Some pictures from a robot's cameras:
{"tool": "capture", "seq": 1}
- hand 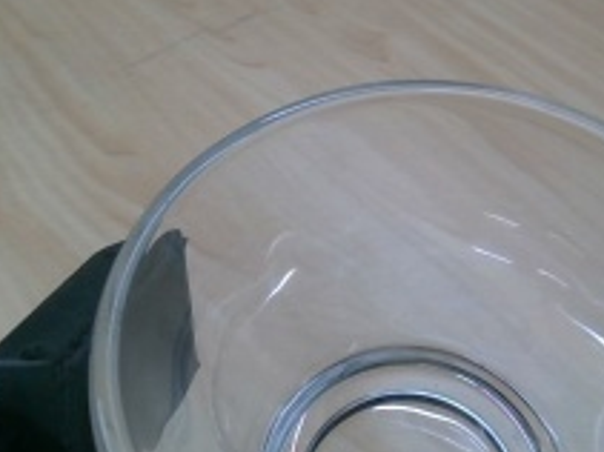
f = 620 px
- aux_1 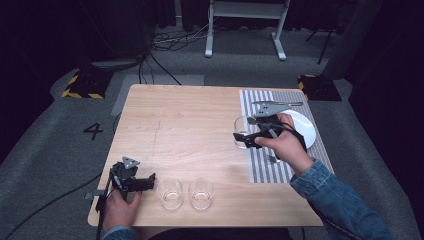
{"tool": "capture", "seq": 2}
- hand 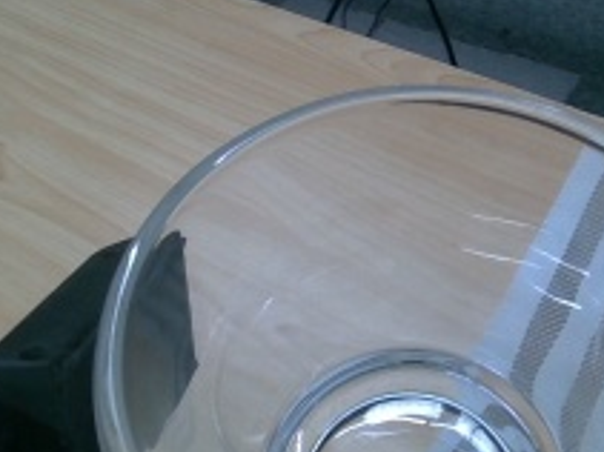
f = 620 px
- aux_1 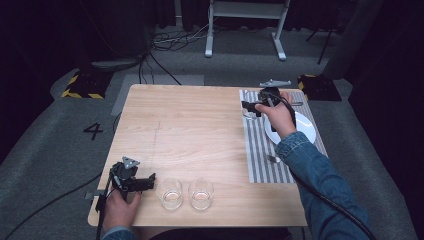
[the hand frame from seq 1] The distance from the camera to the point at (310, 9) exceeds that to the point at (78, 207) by 88 mm.
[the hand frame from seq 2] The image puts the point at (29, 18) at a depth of 410 mm.
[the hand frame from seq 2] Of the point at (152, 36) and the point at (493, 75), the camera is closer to the point at (152, 36).
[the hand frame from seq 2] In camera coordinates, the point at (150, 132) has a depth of 332 mm.
